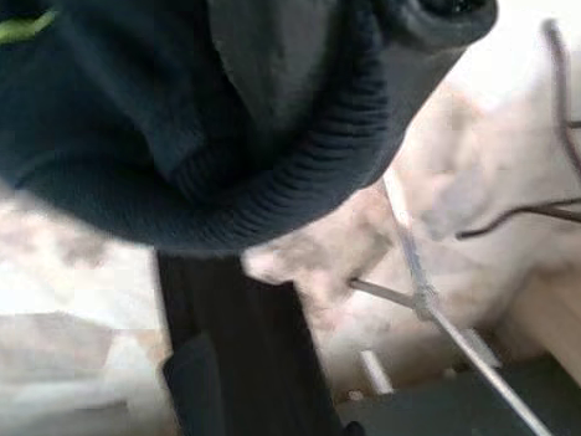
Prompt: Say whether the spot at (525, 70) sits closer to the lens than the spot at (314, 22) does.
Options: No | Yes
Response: No

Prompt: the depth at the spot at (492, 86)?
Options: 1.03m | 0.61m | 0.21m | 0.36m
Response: 1.03m

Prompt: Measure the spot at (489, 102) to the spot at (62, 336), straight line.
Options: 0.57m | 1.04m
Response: 1.04m

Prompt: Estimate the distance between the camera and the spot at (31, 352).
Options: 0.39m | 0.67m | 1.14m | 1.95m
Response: 1.14m

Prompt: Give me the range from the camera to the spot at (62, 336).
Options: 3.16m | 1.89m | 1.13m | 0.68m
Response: 1.13m

